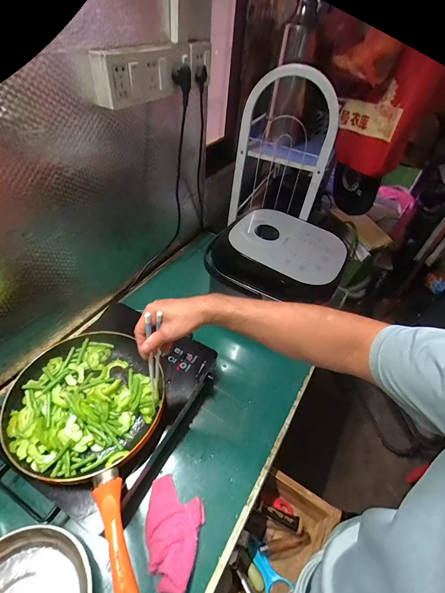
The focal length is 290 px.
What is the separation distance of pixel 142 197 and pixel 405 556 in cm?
85.2

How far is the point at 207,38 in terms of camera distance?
29.43 inches

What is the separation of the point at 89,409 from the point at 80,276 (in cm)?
34.7

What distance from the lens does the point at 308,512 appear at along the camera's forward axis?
672 millimetres

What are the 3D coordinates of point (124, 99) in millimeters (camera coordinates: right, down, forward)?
(-197, -399, 590)

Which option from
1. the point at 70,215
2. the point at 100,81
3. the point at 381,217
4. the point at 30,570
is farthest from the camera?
the point at 381,217

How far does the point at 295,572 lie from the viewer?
0.61 meters

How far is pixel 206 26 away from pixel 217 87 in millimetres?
346

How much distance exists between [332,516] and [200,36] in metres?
1.15

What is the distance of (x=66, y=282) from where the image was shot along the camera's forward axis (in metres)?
0.72

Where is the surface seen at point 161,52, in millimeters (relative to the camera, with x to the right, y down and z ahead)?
(-129, -515, 617)

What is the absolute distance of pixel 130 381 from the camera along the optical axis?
2.032ft

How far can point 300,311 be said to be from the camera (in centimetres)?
41.3

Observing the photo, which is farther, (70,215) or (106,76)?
(70,215)

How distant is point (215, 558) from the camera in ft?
1.64

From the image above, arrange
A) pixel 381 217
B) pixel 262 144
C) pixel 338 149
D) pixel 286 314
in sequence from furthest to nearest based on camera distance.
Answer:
1. pixel 381 217
2. pixel 338 149
3. pixel 262 144
4. pixel 286 314

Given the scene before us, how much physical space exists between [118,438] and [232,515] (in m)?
0.25

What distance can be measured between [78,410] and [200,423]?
0.845ft

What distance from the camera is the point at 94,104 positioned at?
583 millimetres

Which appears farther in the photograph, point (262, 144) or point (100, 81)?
point (262, 144)

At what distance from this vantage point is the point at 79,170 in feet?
2.04

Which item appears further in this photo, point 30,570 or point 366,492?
point 366,492

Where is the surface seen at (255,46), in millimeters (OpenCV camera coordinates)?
(114, -859, 1002)
